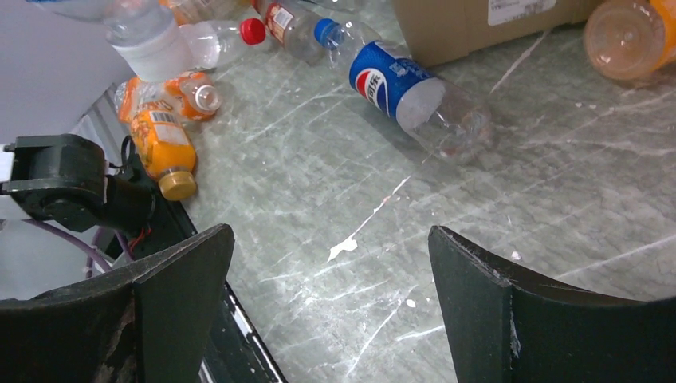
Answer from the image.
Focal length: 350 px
Give three numbers, x, y, z, in cm: the position of the blue label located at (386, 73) relative to the camera, with axes x right, y up, z backward. [3.8, 10.6, -31.6]
